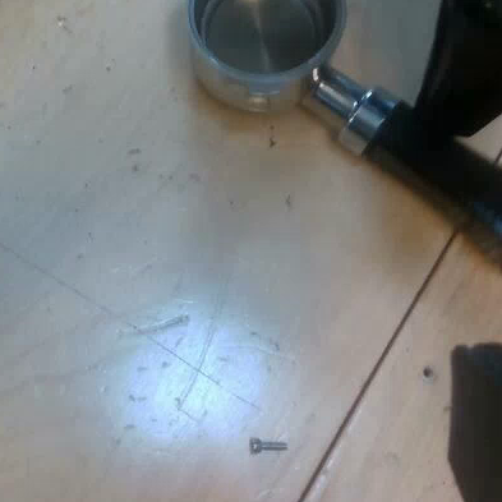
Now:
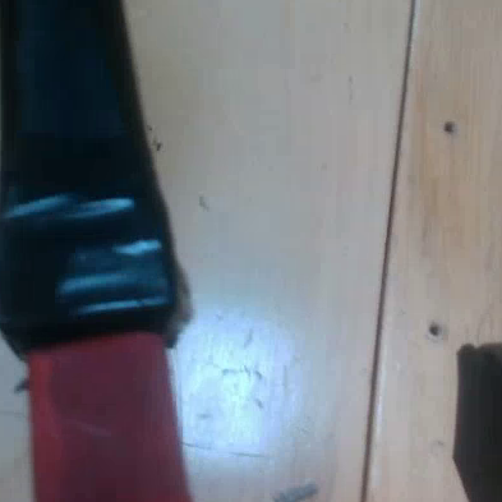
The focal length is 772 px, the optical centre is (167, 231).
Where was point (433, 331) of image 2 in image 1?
[426, 373]
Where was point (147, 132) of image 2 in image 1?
[267, 128]
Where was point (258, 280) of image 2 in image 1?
[306, 276]
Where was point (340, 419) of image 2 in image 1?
[325, 406]
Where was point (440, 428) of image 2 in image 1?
[399, 445]
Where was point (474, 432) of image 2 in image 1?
on the gripper
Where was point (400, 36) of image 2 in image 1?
[496, 138]
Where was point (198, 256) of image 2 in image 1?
[268, 239]
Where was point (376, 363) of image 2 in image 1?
[370, 377]
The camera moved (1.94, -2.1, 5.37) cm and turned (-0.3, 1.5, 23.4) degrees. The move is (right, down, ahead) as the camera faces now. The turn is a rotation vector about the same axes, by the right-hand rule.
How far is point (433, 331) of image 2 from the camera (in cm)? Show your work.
In image 1: (426, 373)
Lens distortion: small
With the camera's turn undone = (426, 373) rotated by (0.3, -1.5, -23.4) degrees = (438, 258)
Disparity in y = 258 - 331 = -73 px
Pixels from centre = 258 - 231 = 27 px
Depth = (focal length × move down - pixels from centre × move ahead) / disparity = (772 × (-2.1) - 27 × 5.37) / (-73) = (-1621.2 - 144.99) / (-73) = -1766.19 / (-73) = 24.2 cm
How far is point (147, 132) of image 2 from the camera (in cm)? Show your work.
In image 1: (267, 128)
Lens distortion: small
With the camera's turn undone = (267, 128) rotated by (0.3, -1.5, -23.4) degrees = (197, 97)
Disparity in x = 197 - 147 = 50 px
Pixels from centre = 197 - 167 = 30 px
Depth = (focal length × move right - pixels from centre × move ahead) / disparity = (772 × 1.94 - 30 × 5.37) / 50 = (1497.68 - 161.1) / 50 = 1336.58 / 50 = 26.7 cm
